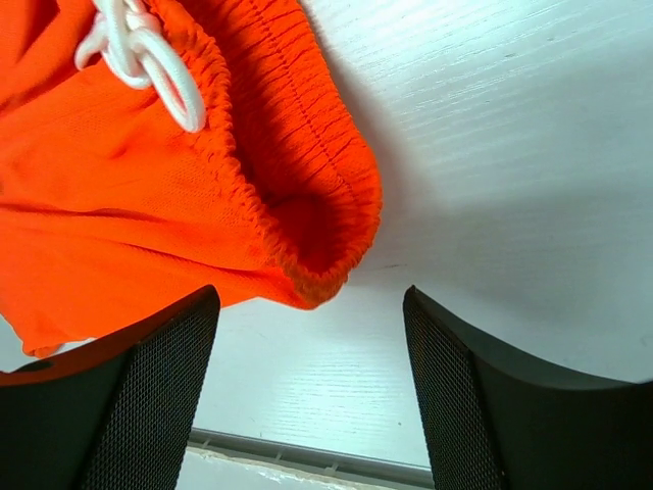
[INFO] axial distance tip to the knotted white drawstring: 3 in
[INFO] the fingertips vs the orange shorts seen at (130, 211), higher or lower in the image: lower
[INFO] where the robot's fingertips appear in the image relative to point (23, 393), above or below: above
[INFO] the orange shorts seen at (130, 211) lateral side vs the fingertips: left
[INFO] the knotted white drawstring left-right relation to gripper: left
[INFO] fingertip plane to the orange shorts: 3 in
